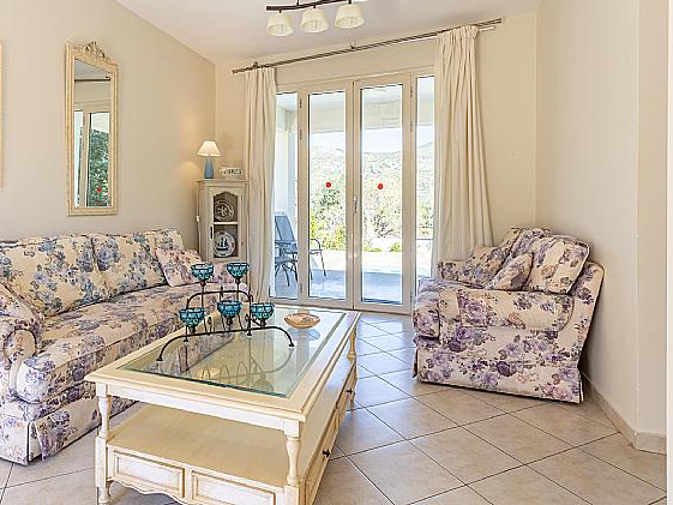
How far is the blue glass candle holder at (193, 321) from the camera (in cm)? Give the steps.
Edges: (178, 313), (205, 313)
Physical span ≈ 11.8 cm
Span in pixels = 205 - 178 = 27 px
Focal length ≈ 460 px
Distance = focal length × physical span / span in pixels = 460 × 11.8 / 27 = 201.0 cm
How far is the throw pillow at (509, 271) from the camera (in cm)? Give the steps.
Edges: (531, 253), (497, 290)
Physical span ≈ 29.2 cm
Span in pixels = √((531 - 497)² + (290 - 253)²) = 50 px
Distance = focal length × physical span / span in pixels = 460 × 29.2 / 50 = 268.6 cm
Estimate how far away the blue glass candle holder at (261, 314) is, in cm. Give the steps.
Edges: (249, 311), (274, 311)
Physical span ≈ 12.1 cm
Span in pixels = 274 - 249 = 25 px
Distance = focal length × physical span / span in pixels = 460 × 12.1 / 25 = 222.6 cm
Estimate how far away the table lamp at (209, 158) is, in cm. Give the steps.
Edges: (204, 141), (213, 178)
Physical span ≈ 38.7 cm
Span in pixels = √((213 - 204)² + (178 - 141)²) = 38 px
Distance = focal length × physical span / span in pixels = 460 × 38.7 / 38 = 468.5 cm
